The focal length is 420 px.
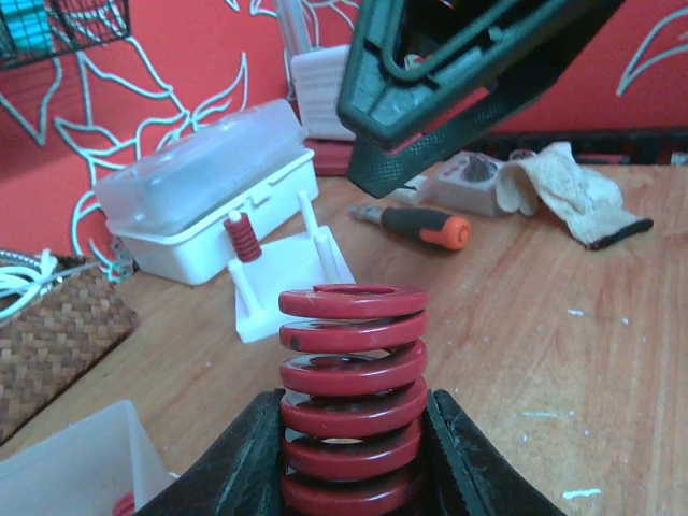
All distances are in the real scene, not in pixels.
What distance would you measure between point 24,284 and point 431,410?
457mm

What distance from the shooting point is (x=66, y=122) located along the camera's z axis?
0.522 metres

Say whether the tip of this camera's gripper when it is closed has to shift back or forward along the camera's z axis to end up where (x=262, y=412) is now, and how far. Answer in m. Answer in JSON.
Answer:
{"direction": "back", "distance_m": 0.017}

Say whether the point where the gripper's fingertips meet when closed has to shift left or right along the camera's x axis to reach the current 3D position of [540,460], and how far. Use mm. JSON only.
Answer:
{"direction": "right", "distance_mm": 109}

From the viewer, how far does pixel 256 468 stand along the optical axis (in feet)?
0.214

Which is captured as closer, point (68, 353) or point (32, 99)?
point (68, 353)

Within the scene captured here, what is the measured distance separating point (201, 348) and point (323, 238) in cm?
15.9

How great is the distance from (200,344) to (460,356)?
9.65 inches

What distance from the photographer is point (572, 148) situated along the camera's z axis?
1.938 ft

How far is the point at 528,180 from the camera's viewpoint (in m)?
0.452

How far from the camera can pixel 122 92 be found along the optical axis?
1.866ft

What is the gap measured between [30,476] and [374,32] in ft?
0.992

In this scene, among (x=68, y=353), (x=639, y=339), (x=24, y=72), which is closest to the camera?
(x=639, y=339)

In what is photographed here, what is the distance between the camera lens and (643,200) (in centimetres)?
44.2

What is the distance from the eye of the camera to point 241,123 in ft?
1.755

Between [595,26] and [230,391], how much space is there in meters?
0.330

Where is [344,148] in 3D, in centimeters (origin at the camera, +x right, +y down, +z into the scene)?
(-1.1, -18.8, 68.9)

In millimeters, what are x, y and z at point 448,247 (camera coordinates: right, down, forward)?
(99, -16, 428)

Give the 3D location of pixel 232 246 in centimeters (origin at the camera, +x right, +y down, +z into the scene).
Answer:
(-14.7, -2.0, 52.0)

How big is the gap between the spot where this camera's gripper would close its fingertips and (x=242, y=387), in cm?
27.3

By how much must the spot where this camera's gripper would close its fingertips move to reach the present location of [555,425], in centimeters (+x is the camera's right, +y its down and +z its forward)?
(12.5, 6.6, 16.0)

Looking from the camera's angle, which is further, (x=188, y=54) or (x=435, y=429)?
(x=188, y=54)

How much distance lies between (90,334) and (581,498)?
0.411 m

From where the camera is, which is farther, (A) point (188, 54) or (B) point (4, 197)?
(A) point (188, 54)

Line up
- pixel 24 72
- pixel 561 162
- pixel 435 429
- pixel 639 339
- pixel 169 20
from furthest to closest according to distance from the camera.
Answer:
1. pixel 169 20
2. pixel 24 72
3. pixel 561 162
4. pixel 639 339
5. pixel 435 429

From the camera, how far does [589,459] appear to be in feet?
0.767

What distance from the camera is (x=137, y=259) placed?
1.780 feet
